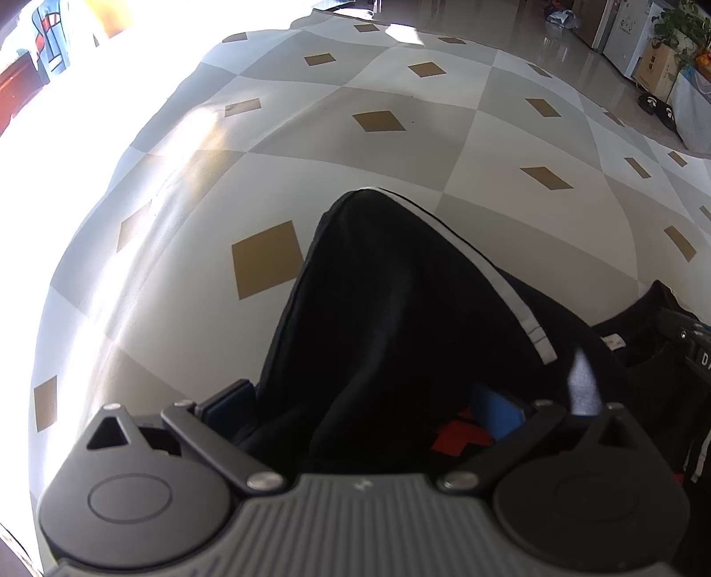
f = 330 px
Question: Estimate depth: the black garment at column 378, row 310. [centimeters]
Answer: That's 13.6 cm.

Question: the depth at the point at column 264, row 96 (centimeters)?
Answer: The camera is 33.8 cm from the point at column 264, row 96.

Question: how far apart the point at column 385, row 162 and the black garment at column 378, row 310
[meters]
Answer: Roughly 0.155 m in a straight line.

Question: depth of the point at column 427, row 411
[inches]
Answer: Its depth is about 5.2 in.

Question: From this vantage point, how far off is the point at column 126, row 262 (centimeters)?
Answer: 22.2 cm or so.

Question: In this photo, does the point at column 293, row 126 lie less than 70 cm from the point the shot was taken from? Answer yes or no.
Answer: Yes

